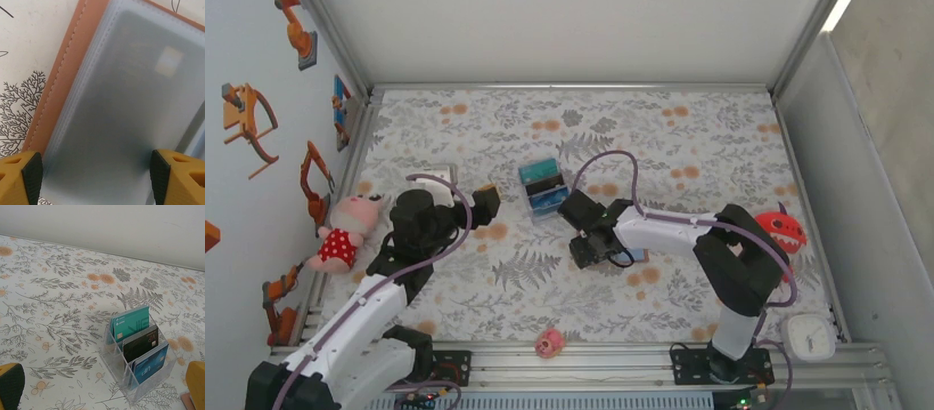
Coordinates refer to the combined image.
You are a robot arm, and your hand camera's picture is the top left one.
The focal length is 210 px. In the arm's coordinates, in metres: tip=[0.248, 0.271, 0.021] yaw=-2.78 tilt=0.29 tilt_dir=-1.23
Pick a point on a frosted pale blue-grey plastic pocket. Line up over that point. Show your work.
Frosted pale blue-grey plastic pocket: at (79, 133)
Spot straight below the gripper: (96, 160)
Error right in the picture ≈ -0.008 m
Error up in the picture ≈ 0.014 m
Picture right, in the arm's axes = (cos(yaw), sin(yaw)) = (cos(-2.78), sin(-2.78)) = (-0.935, -0.354)
Picture up, in the arm's axes = (-sin(yaw), cos(yaw)) = (0.354, -0.935)
Move = error right × picture right + error up × picture up = -0.008 × (-0.935, -0.354) + 0.014 × (0.354, -0.935) = (0.012, -0.010) m
Goal = tip + move = (0.248, 0.271) + (0.012, -0.010) = (0.260, 0.261) m
Distance to move = √(0.012² + (-0.010)²) = 0.016 m
Lined up before the move (within 0.02 m)? 0.016 < 0.02, so yes
